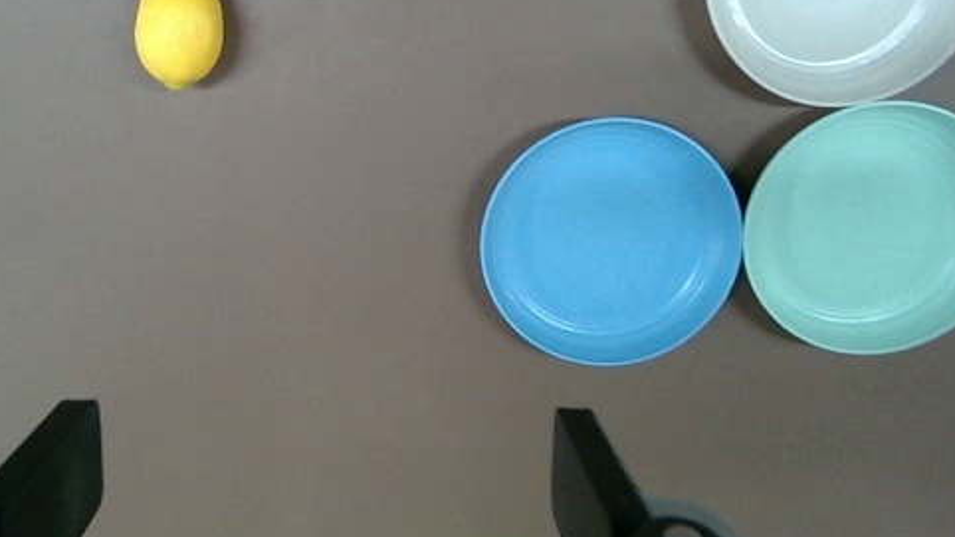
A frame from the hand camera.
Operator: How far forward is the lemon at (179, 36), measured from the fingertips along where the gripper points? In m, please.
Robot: About 0.387 m.
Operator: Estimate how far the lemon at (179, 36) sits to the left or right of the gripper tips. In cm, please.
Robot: Left 12.9 cm.
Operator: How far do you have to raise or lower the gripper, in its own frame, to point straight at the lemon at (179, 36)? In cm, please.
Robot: Up 11.2 cm.
